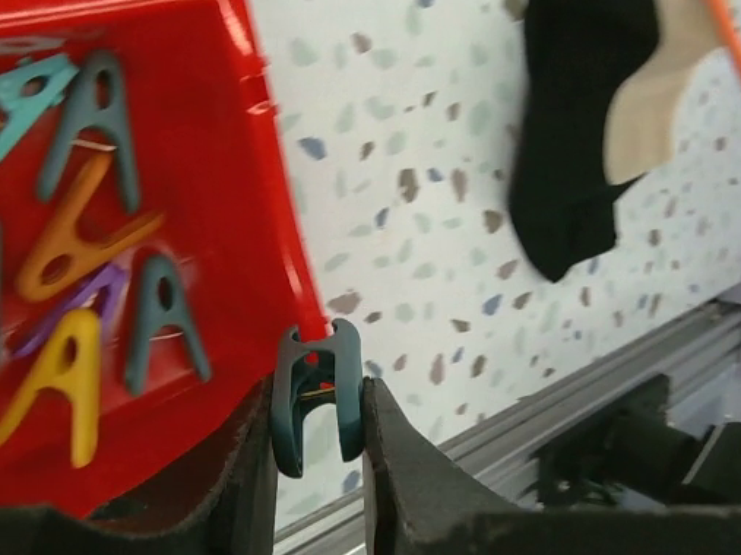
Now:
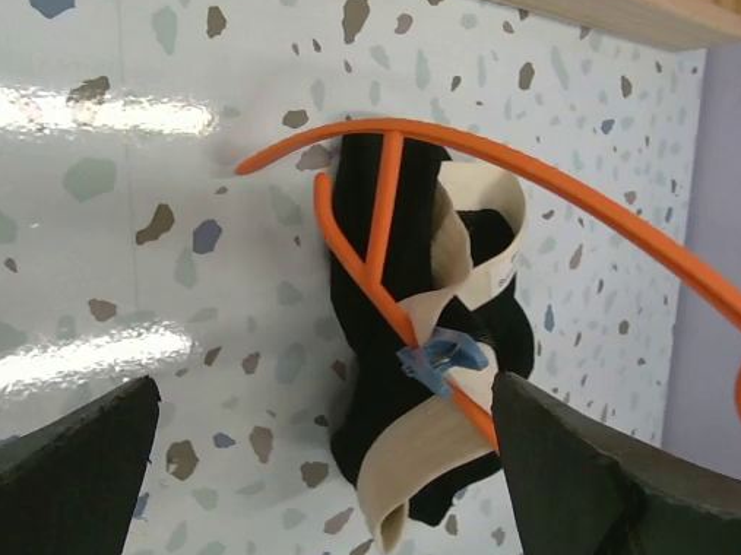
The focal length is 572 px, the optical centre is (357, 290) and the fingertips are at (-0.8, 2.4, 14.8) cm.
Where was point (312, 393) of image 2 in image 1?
[492, 148]
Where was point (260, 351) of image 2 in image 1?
[460, 102]
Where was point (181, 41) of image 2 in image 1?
out of view
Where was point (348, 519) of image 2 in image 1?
[515, 269]
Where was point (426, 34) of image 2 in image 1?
out of view
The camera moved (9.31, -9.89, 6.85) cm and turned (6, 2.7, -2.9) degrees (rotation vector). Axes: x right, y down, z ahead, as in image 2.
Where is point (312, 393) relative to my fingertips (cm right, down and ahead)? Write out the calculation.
Same point in image 1: (492, 148)
Lens distortion: small
With the camera's turn undone = (492, 148) rotated by (-6, -2.7, 2.9) degrees = (467, 217)
Shift in y = 217 - 393 = -176 px
Pixels from centre = 217 - 290 = -73 px
Depth = (focal length * move down - pixels from centre * move ahead) / shift = (572 * (-9.89) - (-73) * 6.85) / (-176) = (-5657.08 - (-500.05)) / (-176) = -5157.03 / (-176) = 29.3 cm
Right of the camera = (x - centre x) * depth / focal length = (312 - 357) * 29.3 / 572 = -2.3 cm
Down from the camera = (y - centre y) * depth / focal length = (393 - 290) * 29.3 / 572 = 5.3 cm
From the fingertips = (right, down, depth) - fingertips = (-2.3, 5.3, 29.3) - (-0.8, 2.4, 14.8) = (-1.5, 2.9, 14.5) cm
Between the fingers? no
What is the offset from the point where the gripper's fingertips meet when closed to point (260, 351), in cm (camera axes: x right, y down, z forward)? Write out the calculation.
Same point in image 1: (460, 102)
Lens distortion: small
With the camera's turn undone = (460, 102) rotated by (-6, -2.7, 2.9) degrees = (437, 172)
Shift in y = 172 - 351 = -179 px
Pixels from centre = 172 - 290 = -118 px
Depth = (focal length * move down - pixels from centre * move ahead) / shift = (572 * (-9.89) - (-118) * 6.85) / (-179) = (-5657.08 - (-808.3)) / (-179) = -4848.78 / (-179) = 27.1 cm
Right of the camera = (x - centre x) * depth / focal length = (260 - 357) * 27.1 / 572 = -4.6 cm
Down from the camera = (y - centre y) * depth / focal length = (351 - 290) * 27.1 / 572 = 2.9 cm
From the fingertips = (right, down, depth) - fingertips = (-4.6, 2.9, 27.1) - (-0.8, 2.4, 14.8) = (-3.8, 0.5, 12.3) cm
Between the fingers? no
